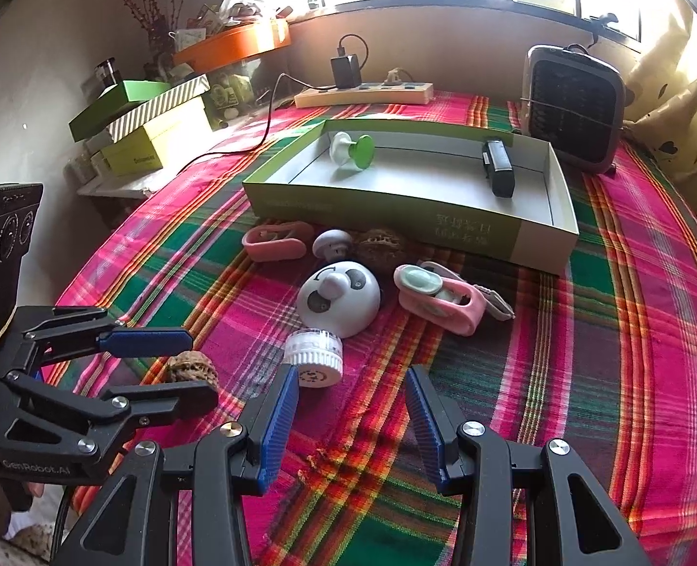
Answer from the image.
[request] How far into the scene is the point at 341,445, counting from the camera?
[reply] 0.118 metres
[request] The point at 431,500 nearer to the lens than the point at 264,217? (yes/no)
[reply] Yes
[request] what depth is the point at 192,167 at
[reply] 0.391 metres
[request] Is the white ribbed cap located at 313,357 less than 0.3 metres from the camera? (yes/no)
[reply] Yes
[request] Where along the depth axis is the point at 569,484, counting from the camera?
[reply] 0.048 metres
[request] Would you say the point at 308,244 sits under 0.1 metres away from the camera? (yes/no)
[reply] No
